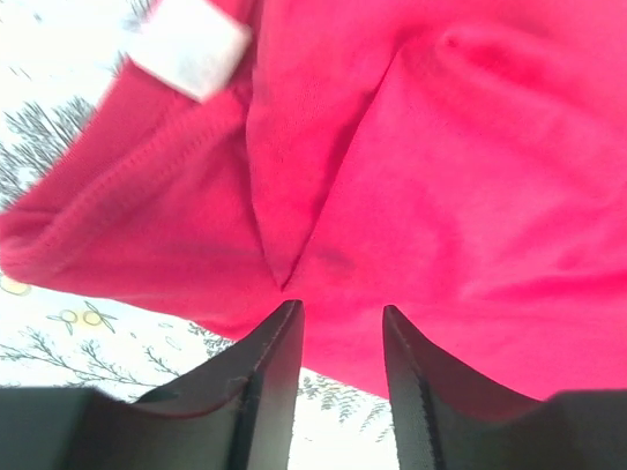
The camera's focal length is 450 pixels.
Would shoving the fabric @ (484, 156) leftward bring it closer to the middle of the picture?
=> Yes.
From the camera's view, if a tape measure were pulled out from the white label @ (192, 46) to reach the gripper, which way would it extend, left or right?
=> Right.
